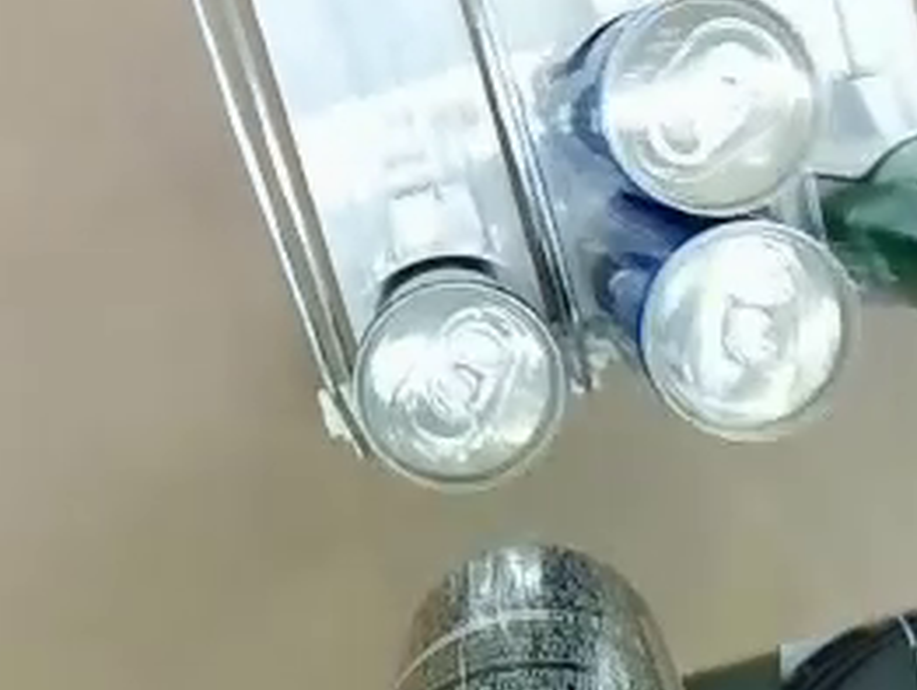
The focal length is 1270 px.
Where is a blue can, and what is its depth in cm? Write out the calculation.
Pixel: (694, 92)
Edges: (618, 18), (784, 184)
Size in pixels = sqrt((784 - 618)**2 + (184 - 18)**2) = 235 px
Actual size ~ 5.3 cm
Distance from the camera = focal length * actual size / size in pixels = 1270 * 5.3 / 235 = 28.6 cm
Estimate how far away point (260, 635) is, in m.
0.467
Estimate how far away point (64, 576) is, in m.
0.459
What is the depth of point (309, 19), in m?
0.393
